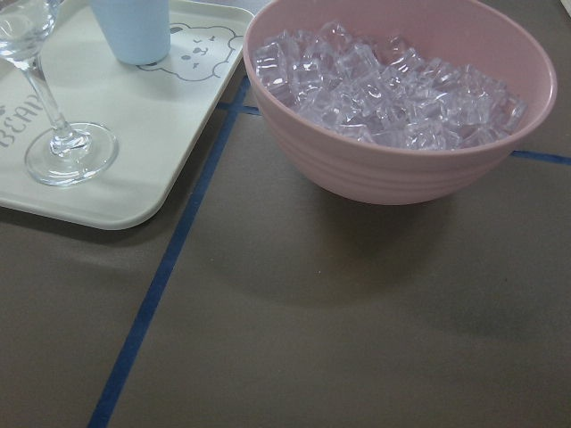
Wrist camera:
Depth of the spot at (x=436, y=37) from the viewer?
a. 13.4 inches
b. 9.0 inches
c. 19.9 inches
a.
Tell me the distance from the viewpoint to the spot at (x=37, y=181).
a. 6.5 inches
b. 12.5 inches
b.
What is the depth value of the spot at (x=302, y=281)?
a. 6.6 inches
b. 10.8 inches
b.
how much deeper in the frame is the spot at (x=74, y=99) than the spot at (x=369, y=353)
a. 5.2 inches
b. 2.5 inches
a.
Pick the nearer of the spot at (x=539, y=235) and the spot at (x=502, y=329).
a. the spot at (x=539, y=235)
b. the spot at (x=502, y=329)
b.
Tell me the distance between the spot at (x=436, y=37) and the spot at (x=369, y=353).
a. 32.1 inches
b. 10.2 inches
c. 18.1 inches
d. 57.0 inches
b.
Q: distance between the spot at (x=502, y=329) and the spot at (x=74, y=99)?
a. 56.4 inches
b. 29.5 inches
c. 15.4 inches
c.
